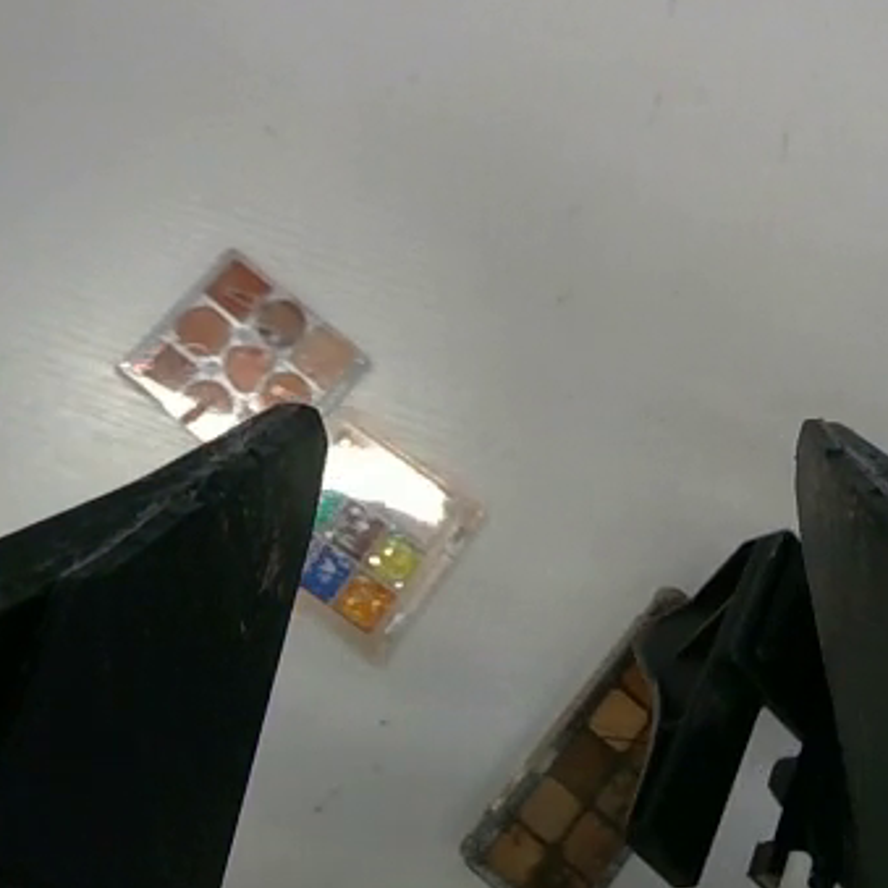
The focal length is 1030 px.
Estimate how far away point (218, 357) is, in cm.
39.6
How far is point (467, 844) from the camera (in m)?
0.381
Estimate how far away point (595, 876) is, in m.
0.390
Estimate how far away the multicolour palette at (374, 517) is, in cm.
38.0
